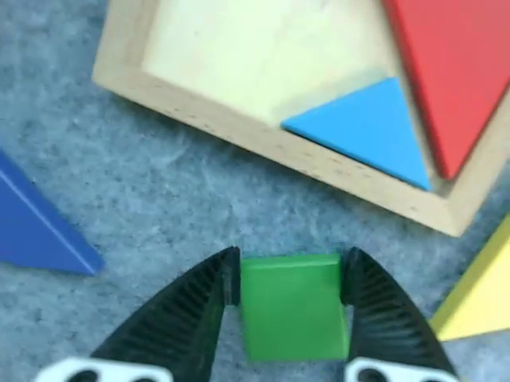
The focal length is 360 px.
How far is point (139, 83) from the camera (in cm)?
10.4
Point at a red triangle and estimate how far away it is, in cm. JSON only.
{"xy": [454, 64], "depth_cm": 9.5}
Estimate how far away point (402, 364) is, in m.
0.08
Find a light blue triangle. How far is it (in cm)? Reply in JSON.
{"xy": [362, 128], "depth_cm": 10.1}
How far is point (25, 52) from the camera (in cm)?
11.5
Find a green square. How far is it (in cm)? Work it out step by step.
Location: (291, 305)
Endpoints: (290, 256), (297, 361)
Apparent size = sqrt((297 - 290)^2 + (361 - 256)^2) = 105 px
Actual size ≈ 3.6 cm
Distance = focal length * actual size / apparent size = 360 * 3.6 / 105 = 12.3 cm
